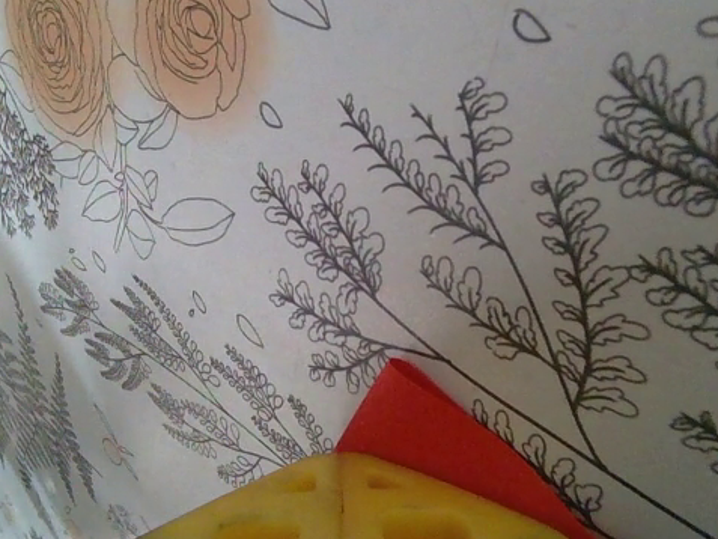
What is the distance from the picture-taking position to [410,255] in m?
0.074

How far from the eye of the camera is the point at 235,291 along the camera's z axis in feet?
0.322

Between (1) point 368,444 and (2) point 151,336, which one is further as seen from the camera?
(2) point 151,336

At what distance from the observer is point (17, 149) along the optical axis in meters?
0.135

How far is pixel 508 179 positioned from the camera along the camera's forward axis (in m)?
0.063

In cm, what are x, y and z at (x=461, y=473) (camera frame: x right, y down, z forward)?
(1.3, 2.6, 7.7)

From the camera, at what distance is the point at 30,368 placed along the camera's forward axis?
0.571 ft

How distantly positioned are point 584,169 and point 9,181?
0.459ft

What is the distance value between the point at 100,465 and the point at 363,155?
13.5 centimetres

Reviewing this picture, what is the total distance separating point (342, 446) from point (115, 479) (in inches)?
3.88

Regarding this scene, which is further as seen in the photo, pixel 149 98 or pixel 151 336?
pixel 151 336

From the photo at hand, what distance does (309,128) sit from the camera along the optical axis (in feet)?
0.254

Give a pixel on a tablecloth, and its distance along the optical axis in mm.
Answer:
(482, 79), 61 mm

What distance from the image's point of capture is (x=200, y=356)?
11.1 centimetres

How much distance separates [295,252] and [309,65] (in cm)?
2.7

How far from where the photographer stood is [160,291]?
11.3 centimetres

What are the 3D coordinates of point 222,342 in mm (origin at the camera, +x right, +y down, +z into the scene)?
(-25, 13, 105)

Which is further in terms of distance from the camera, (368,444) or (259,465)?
(259,465)
